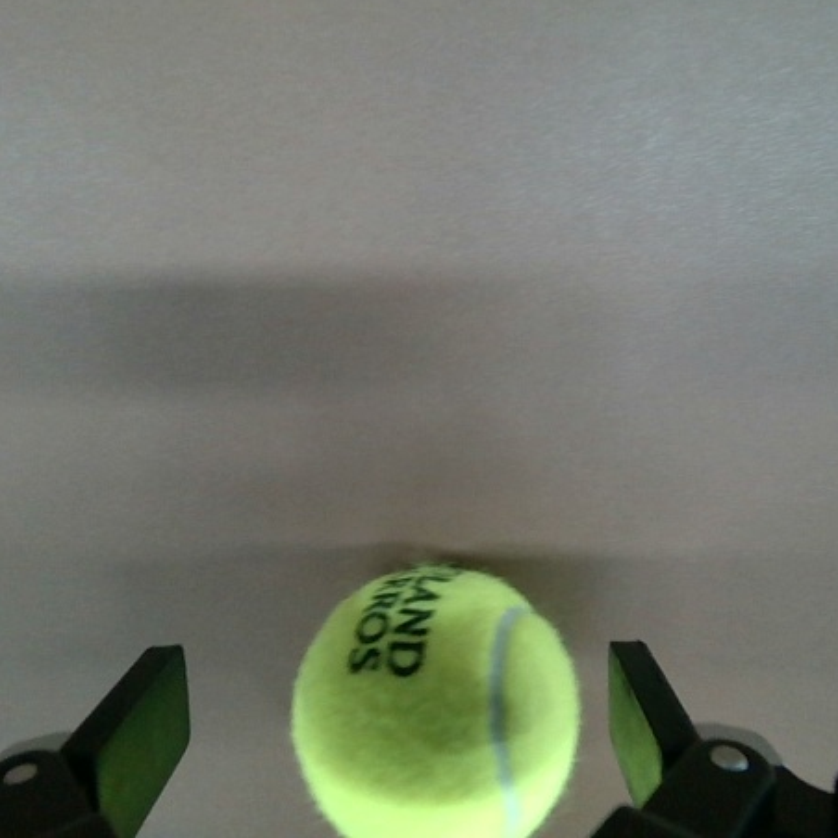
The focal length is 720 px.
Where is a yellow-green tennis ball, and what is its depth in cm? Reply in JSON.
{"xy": [438, 709], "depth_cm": 14.5}
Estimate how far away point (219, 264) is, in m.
0.19
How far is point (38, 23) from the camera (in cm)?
17.6
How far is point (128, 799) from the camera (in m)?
0.12
